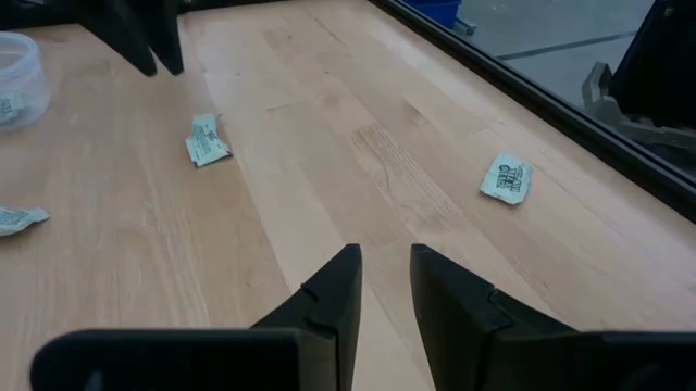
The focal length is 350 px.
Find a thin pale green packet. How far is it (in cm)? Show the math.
Location: (508, 175)
Edge pixels: (488, 171), (528, 187)
Size in pixels = sqrt((528 - 488)^2 + (187 - 171)^2) = 43 px
True size: about 3.4 cm
Depth = focal length * true size / size in pixels = 350 * 3.4 / 43 = 27.7 cm
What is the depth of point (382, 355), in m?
0.19
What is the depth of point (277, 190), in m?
0.28
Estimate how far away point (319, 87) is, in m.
0.39
